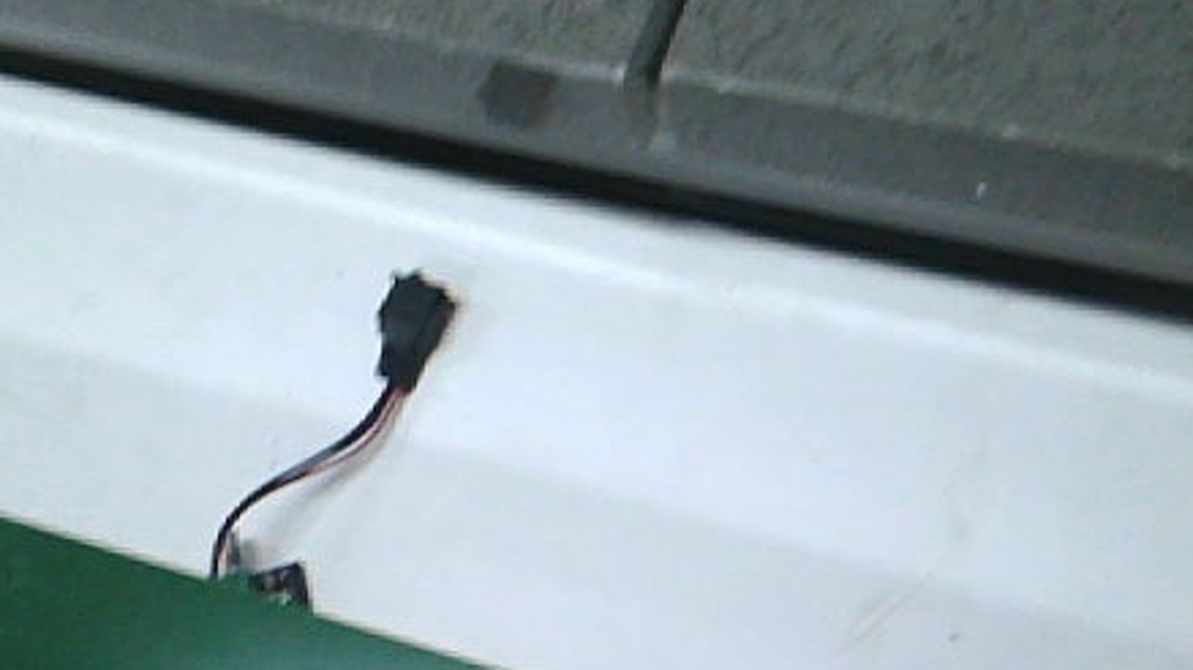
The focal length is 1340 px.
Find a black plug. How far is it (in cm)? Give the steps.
Location: (415, 314)
Opposite edges: (385, 375), (431, 282)
Apparent span = √((431 - 385)² + (375 - 282)²) = 104 px
Physical span ≈ 3.5 cm
Depth = focal length · physical span / apparent span = 1340 · 3.5 / 104 = 45.1 cm
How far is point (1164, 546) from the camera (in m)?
0.387
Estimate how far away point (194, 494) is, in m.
0.450
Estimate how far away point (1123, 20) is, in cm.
34.3
